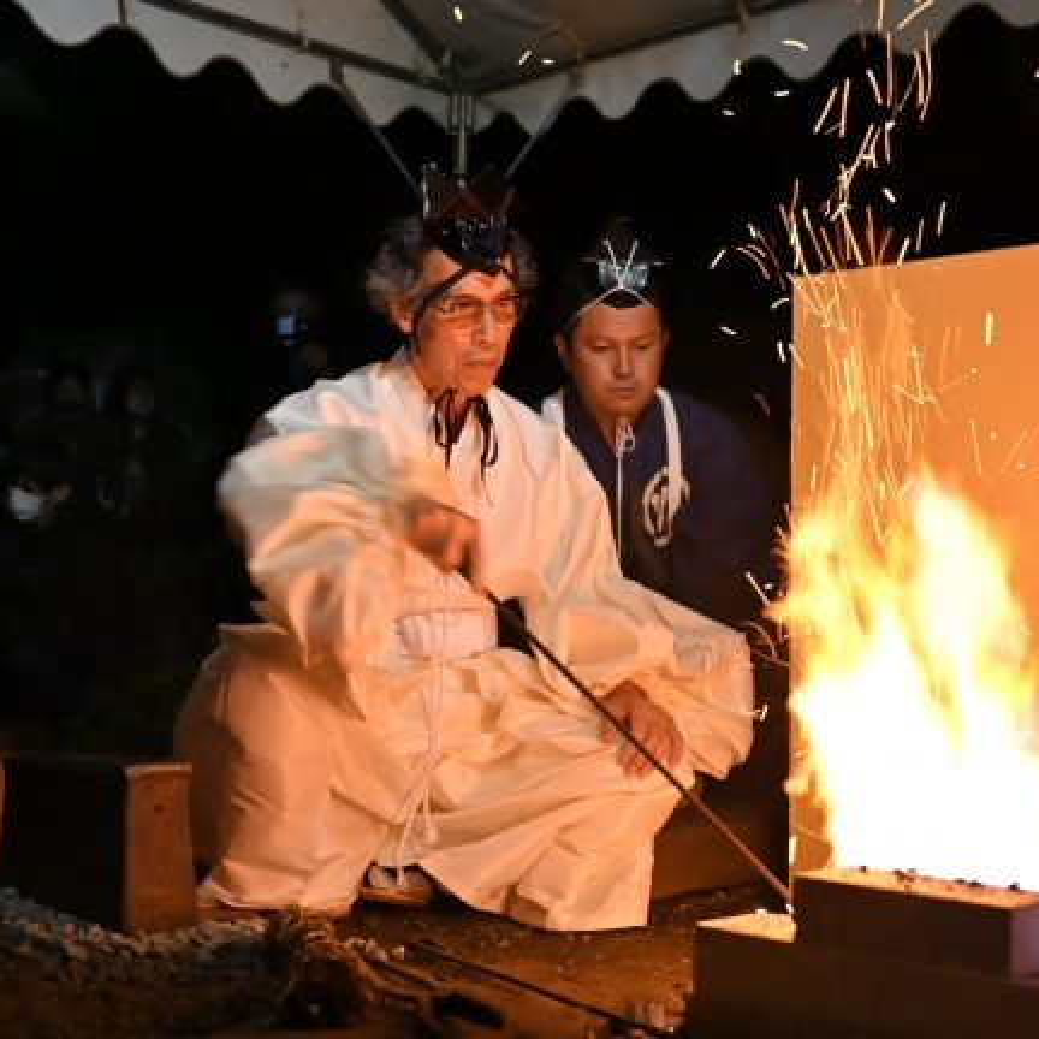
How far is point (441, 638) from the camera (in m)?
5.09
